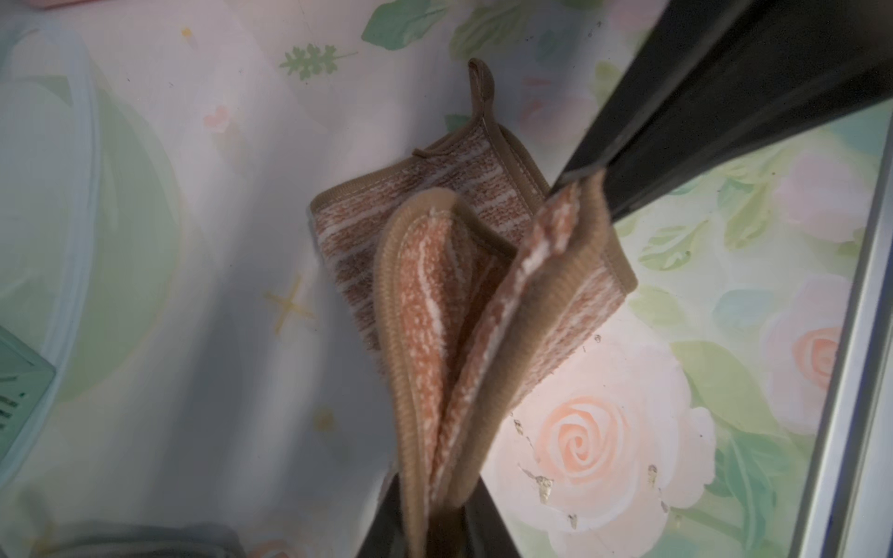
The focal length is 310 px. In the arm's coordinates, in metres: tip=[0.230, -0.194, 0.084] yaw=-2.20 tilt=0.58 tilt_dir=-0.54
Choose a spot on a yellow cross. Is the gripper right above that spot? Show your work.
Yellow cross: at (286, 303)
Where the gripper would land: (439, 467)
Offset right in the picture ≈ -0.090 m
Offset up in the picture ≈ 0.052 m
Picture right, in the arm's axes = (cos(yaw), sin(yaw)) = (cos(-2.20), sin(-2.20)) = (-0.589, -0.808)
Picture up, in the arm's axes = (-sin(yaw), cos(yaw)) = (0.808, -0.589)
Move = offset right * picture right + offset up * picture up = -0.090 * (-0.589, -0.808) + 0.052 * (0.808, -0.589) = (0.095, 0.042) m
Goal = tip + move = (0.230, -0.194) + (0.095, 0.042) = (0.325, -0.152) m
Length of the move = sqrt(0.095^2 + 0.042^2) = 0.104 m
Lined up (within 0.02 m)? 0.104 >= 0.02, so no
